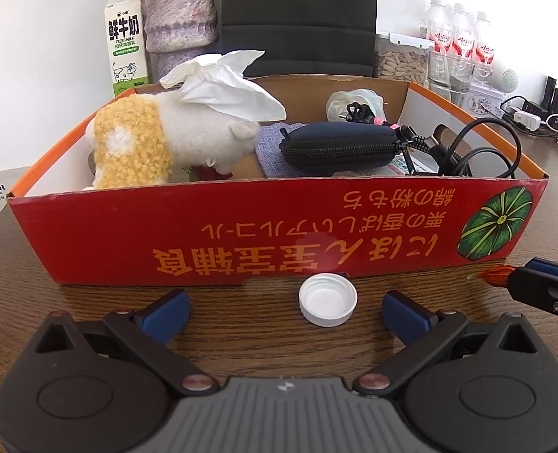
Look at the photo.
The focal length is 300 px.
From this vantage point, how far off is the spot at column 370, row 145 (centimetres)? About 15.8 centimetres
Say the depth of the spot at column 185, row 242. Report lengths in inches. About 5.5 inches
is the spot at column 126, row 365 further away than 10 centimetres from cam Nope
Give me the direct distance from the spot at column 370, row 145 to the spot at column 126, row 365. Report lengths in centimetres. About 15.3 centimetres
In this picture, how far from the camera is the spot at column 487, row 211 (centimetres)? About 14.2 centimetres
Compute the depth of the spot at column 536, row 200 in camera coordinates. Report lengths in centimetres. About 14.1 centimetres
